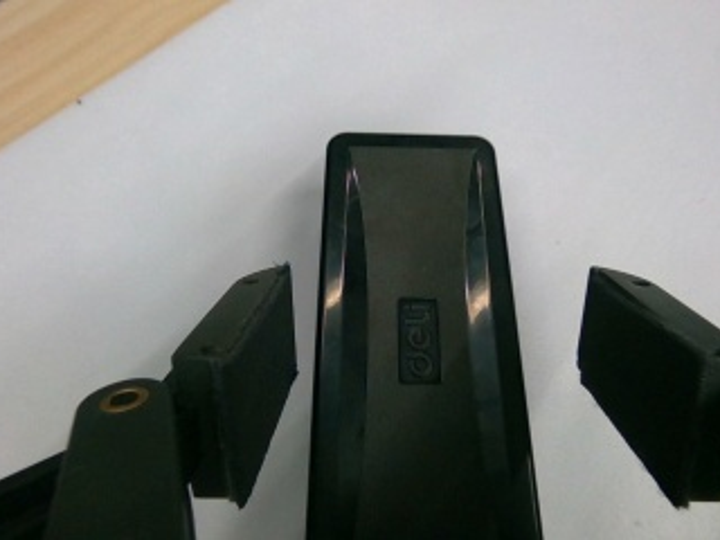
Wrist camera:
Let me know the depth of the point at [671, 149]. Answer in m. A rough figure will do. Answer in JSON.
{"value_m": 0.18}
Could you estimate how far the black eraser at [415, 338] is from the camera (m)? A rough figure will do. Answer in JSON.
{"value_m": 0.10}
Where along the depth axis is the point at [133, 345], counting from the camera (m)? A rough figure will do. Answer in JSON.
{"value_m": 0.15}
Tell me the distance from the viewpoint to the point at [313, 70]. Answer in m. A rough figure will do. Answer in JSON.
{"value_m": 0.19}
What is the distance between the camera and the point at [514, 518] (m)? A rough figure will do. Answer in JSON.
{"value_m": 0.09}
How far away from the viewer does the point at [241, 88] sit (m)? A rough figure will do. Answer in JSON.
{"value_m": 0.19}
